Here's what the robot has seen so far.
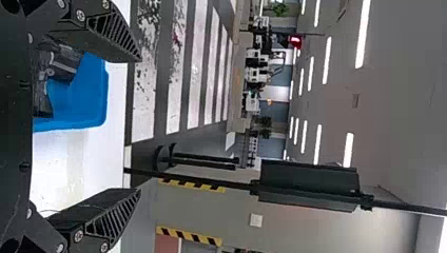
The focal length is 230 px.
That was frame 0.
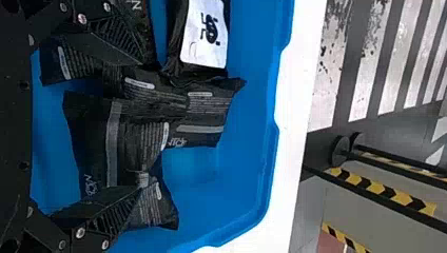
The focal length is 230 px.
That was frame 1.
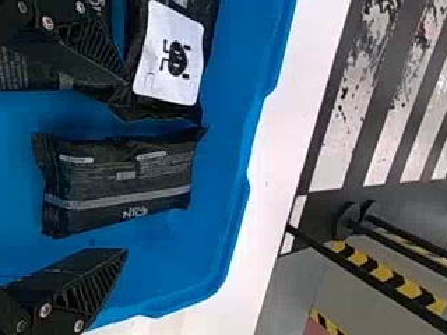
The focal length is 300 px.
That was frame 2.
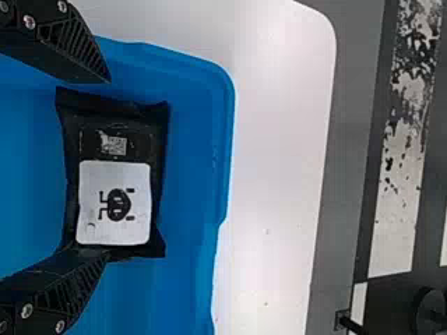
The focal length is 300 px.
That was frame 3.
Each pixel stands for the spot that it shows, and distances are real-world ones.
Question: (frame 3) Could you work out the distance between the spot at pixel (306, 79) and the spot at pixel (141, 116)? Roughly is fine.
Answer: ~0.2 metres

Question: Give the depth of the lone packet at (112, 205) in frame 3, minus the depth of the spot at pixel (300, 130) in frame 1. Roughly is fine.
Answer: -0.2 metres

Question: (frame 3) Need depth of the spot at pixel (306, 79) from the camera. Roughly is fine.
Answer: ~0.4 metres

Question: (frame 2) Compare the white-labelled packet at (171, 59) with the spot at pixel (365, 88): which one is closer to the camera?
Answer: the white-labelled packet at (171, 59)

